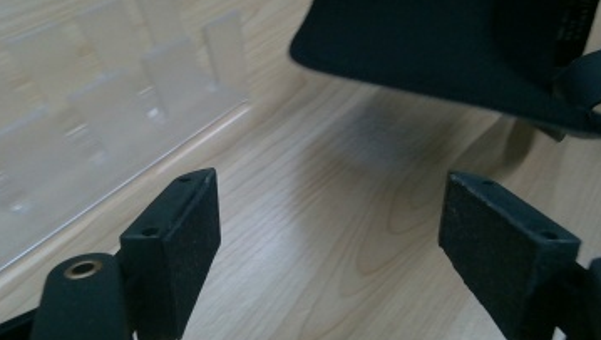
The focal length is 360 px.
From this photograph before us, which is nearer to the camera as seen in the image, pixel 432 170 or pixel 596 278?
pixel 596 278

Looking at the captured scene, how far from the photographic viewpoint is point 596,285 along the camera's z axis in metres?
0.064

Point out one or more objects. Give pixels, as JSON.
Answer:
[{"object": "fabric", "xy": [444, 30]}]

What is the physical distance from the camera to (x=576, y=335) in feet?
0.227

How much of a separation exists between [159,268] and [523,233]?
78mm

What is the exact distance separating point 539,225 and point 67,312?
9.4cm

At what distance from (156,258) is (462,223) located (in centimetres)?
7.9

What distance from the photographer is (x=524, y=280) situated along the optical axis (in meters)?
0.074

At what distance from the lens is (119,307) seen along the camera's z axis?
0.066 m

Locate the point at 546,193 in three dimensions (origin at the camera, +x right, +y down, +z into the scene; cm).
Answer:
(21.9, 2.1, 32.4)

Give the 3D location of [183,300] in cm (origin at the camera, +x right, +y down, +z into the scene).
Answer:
(-2.9, 3.2, 8.8)

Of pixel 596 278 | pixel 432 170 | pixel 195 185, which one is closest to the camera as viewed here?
pixel 596 278

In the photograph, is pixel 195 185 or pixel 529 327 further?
pixel 195 185

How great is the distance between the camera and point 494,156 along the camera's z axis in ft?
1.151

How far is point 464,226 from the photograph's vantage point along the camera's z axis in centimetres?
9.7

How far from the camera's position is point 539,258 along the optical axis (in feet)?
0.232

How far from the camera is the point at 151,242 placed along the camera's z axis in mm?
79
